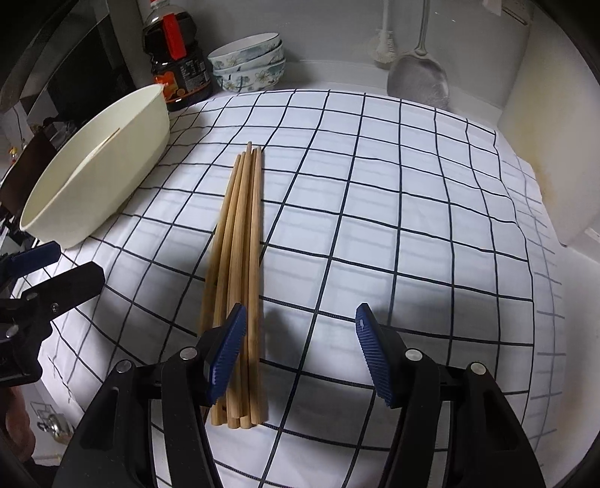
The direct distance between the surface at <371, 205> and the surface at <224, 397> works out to 17.4 cm.
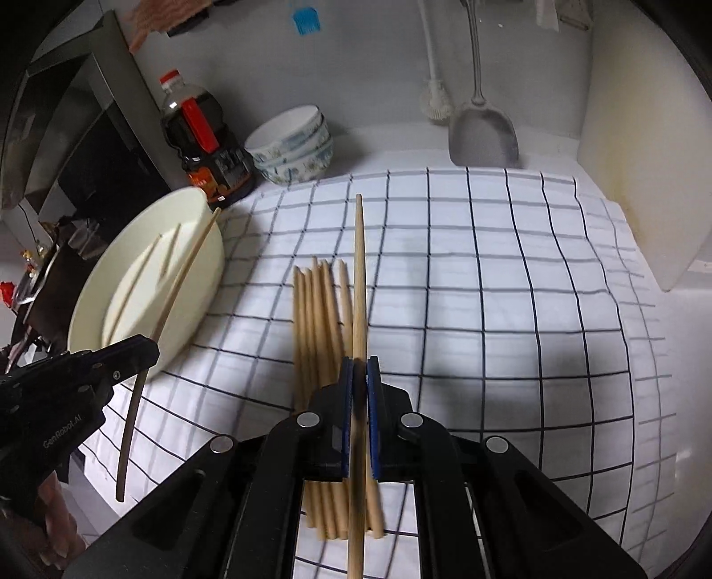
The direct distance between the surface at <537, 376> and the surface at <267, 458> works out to 19.3 cm.
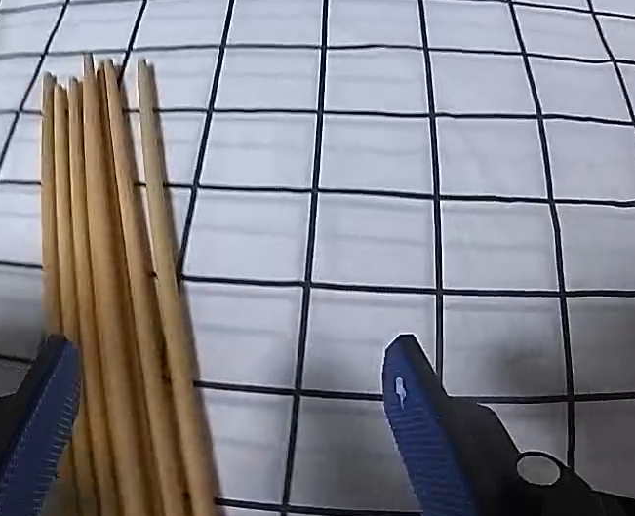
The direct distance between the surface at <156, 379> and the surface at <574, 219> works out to 16.6 cm.
